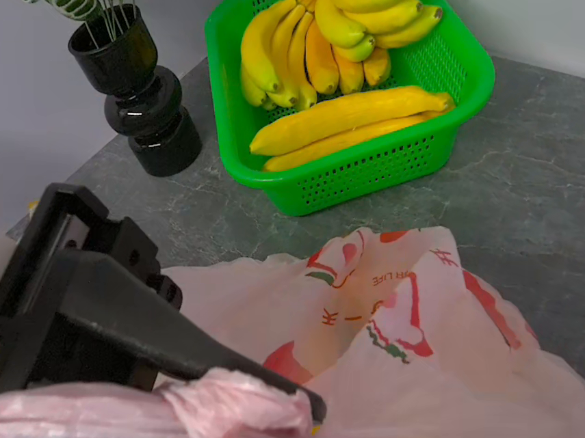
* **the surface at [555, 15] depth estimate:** 55.4 cm
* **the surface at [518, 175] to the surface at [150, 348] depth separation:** 36.5 cm
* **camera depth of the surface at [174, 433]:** 10.2 cm
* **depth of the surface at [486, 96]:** 43.2 cm
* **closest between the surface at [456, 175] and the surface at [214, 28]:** The surface at [456, 175]
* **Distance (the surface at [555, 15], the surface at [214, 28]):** 39.5 cm
